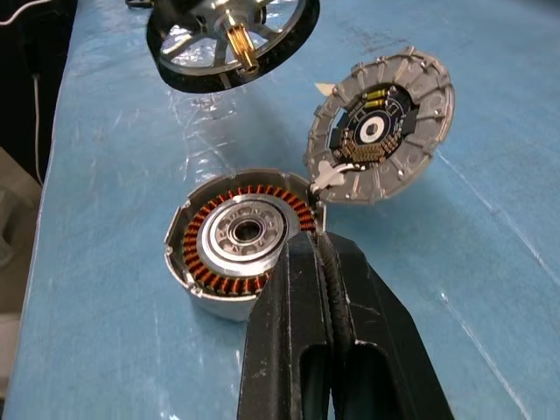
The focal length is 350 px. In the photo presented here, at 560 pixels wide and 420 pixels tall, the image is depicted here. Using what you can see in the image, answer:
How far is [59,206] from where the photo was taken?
0.281 m

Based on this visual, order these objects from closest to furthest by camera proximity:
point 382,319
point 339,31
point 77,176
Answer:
point 382,319
point 77,176
point 339,31

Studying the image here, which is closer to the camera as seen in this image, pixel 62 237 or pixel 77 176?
pixel 62 237

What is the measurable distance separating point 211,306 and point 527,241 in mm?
193

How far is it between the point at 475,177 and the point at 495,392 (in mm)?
147

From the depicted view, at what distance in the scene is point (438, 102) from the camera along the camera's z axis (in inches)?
6.41

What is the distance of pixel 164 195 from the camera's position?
27.7 centimetres

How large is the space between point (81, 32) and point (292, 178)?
0.545 metres

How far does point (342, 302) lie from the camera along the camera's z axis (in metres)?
0.068

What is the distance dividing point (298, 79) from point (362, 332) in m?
0.351

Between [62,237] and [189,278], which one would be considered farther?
[62,237]

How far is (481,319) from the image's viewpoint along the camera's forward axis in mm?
183

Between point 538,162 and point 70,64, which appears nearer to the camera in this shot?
point 538,162

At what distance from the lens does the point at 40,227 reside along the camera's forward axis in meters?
0.267

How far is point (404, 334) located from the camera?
2.51 inches

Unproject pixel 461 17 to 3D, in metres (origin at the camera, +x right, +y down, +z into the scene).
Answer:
(0.232, -0.248, 0.430)

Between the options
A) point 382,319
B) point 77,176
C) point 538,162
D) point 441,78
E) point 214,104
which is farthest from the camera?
point 214,104

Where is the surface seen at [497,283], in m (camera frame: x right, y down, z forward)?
(0.125, 0.040, 0.195)

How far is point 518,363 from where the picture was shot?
16.7 cm

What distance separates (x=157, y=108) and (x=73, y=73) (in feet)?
0.600

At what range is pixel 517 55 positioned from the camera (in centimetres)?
35.3

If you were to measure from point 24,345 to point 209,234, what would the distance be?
130 mm

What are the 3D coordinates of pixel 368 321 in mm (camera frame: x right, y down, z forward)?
(17, 20, 64)
